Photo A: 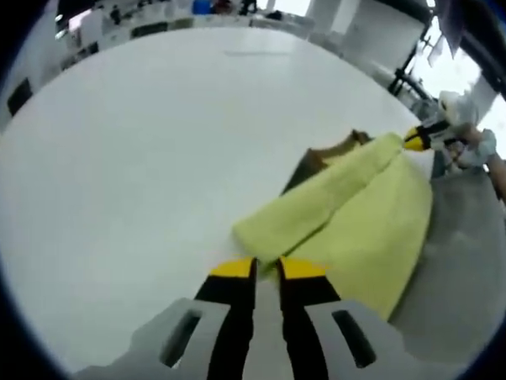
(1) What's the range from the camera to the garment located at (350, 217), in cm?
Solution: Approximately 16.4 centimetres.
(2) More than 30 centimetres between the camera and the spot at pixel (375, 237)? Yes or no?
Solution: No.
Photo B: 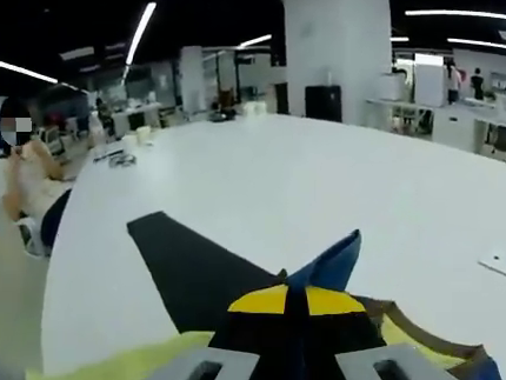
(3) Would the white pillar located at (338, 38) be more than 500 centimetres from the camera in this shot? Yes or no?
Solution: No.
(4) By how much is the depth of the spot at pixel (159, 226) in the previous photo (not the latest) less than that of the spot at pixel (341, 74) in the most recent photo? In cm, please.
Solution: 222.5 centimetres.
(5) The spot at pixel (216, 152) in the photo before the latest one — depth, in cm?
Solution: Approximately 18.8 centimetres.
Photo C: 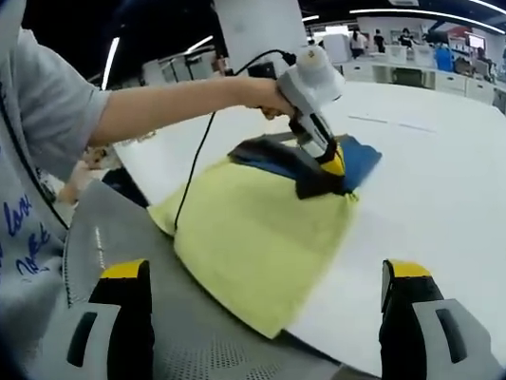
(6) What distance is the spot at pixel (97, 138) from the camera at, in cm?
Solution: Approximately 22.4 centimetres.
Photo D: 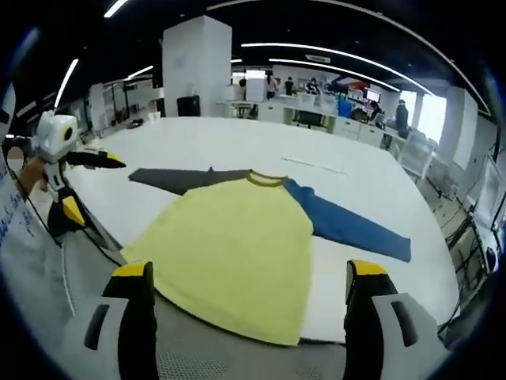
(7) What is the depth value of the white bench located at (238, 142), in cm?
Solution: Approximately 78.9 centimetres.
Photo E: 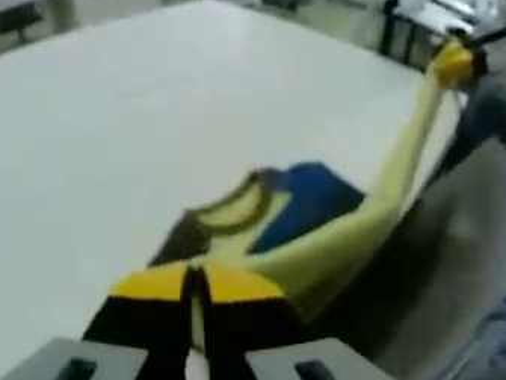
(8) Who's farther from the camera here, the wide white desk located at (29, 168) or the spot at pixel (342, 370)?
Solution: The wide white desk located at (29, 168).
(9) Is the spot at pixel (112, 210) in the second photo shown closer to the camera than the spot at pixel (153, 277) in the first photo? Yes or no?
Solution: No.
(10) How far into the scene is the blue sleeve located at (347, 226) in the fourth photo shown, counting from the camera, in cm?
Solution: Approximately 35.9 centimetres.
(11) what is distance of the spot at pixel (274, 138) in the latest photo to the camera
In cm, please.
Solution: Approximately 57.1 centimetres.
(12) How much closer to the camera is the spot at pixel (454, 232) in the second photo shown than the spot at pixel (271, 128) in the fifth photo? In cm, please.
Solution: 28.6 centimetres.
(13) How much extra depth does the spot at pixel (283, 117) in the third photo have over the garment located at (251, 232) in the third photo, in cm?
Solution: Approximately 38.1 centimetres.
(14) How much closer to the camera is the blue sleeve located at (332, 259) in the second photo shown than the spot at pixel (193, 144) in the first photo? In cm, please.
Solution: 6.0 centimetres.
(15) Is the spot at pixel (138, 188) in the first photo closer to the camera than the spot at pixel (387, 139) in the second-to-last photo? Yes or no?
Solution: Yes.
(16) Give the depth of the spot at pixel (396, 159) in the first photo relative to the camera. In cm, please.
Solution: Approximately 24.9 centimetres.
